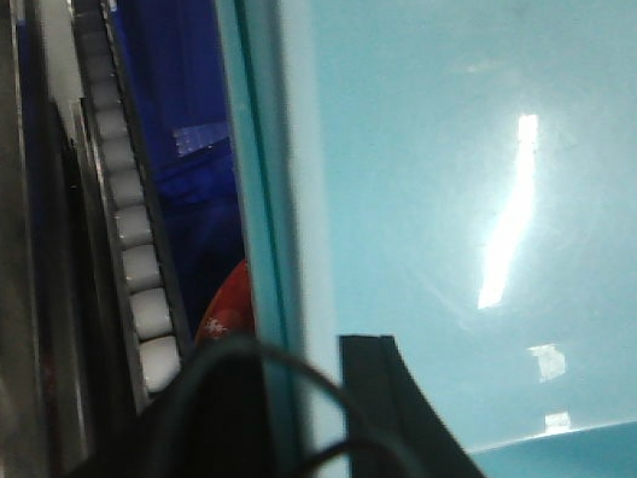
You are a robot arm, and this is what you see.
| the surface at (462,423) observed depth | 20 cm |
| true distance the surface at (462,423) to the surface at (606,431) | 5 cm |
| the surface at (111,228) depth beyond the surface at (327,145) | 25 cm |
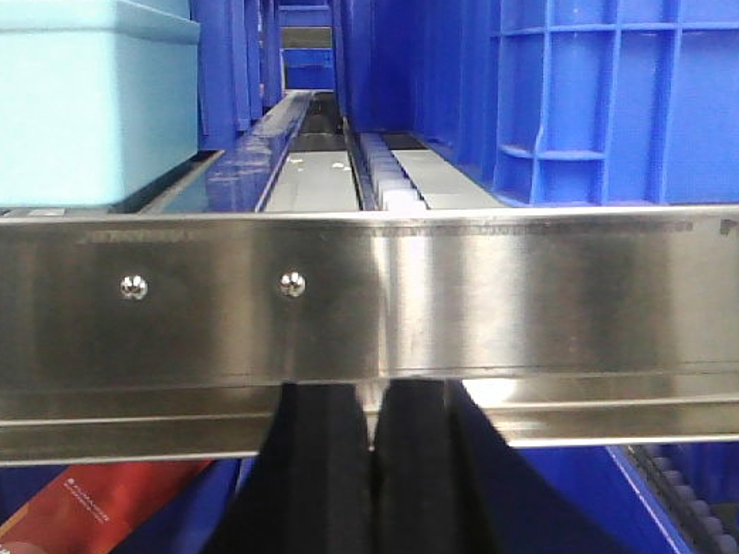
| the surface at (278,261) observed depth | 25 cm |
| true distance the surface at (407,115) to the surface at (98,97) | 43 cm |
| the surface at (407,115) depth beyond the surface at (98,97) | 39 cm |
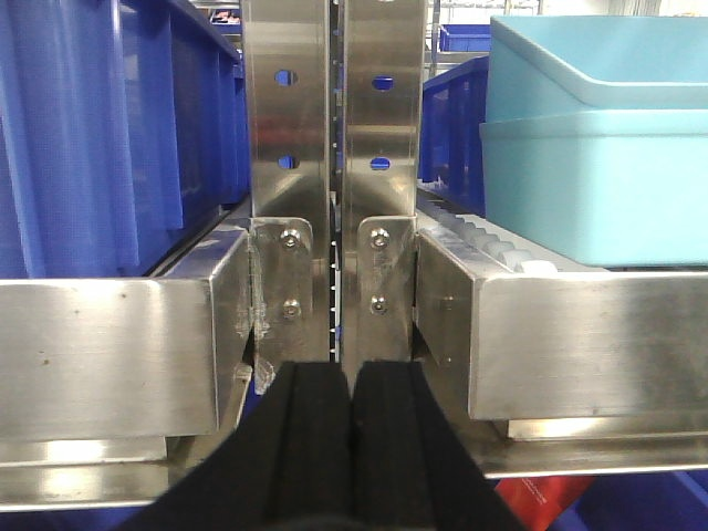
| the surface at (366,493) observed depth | 7 cm |
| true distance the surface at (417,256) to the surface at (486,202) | 22 cm |
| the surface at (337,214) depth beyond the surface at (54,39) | 9 cm |
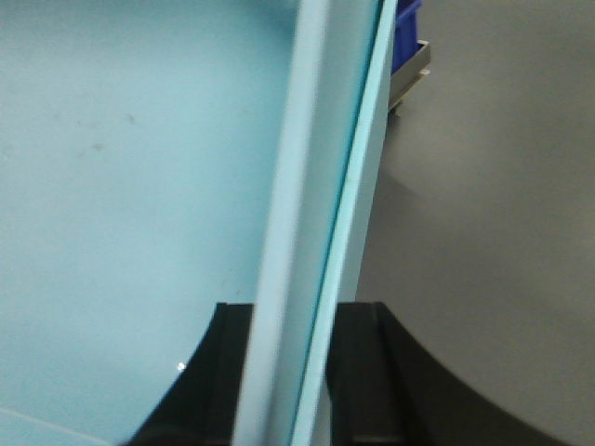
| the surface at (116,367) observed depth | 21 cm |
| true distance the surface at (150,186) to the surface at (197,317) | 7 cm |
